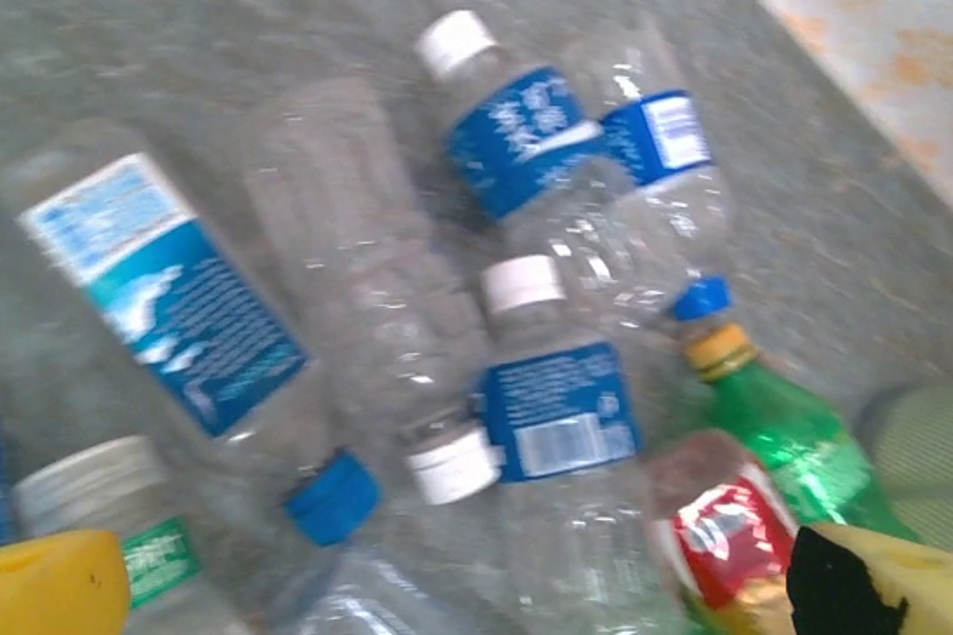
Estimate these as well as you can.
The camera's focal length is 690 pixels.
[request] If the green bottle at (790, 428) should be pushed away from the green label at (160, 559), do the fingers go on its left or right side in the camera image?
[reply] left
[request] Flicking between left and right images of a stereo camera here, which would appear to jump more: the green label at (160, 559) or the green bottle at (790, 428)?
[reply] the green label
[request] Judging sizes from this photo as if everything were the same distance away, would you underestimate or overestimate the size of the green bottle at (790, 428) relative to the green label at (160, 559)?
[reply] underestimate
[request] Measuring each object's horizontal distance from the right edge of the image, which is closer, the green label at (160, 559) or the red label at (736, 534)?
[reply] the red label
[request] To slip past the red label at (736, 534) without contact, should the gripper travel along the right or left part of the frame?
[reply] left
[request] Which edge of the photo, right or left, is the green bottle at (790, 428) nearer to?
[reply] right
